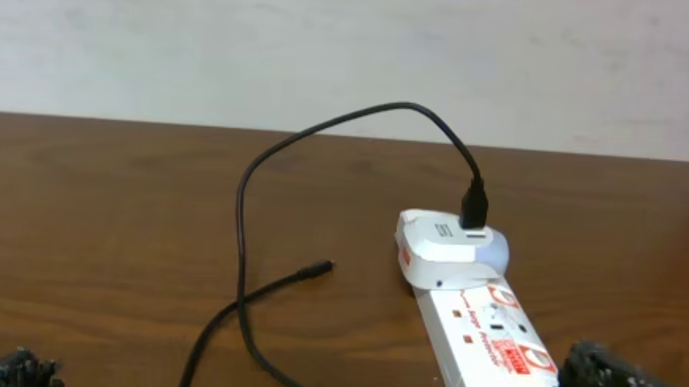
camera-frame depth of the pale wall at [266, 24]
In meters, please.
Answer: 0.559 metres
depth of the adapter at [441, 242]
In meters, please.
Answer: 0.354 metres
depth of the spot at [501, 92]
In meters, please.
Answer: 0.624 metres
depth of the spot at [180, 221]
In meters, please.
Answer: 0.430 metres
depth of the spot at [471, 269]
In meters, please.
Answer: 0.355 metres
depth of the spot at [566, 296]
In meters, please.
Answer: 0.409 metres
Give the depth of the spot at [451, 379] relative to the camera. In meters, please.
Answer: 0.307 metres
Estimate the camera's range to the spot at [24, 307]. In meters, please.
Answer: 0.320 metres
